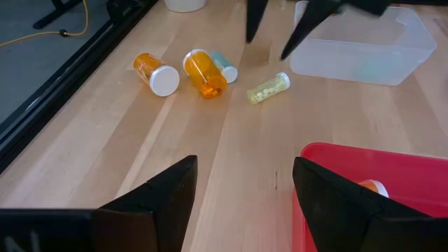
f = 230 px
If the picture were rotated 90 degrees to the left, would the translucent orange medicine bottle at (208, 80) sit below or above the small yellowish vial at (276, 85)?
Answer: below
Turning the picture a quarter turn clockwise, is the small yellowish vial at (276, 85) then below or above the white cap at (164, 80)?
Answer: below
